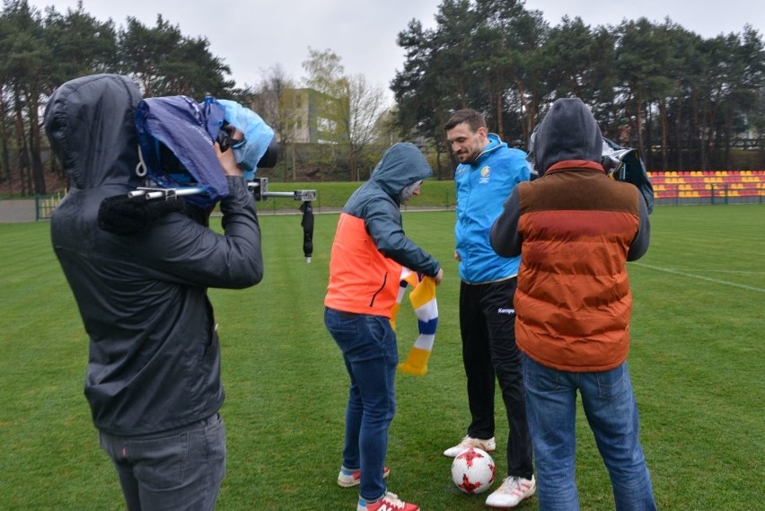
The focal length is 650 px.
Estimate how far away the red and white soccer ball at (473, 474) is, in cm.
389.6
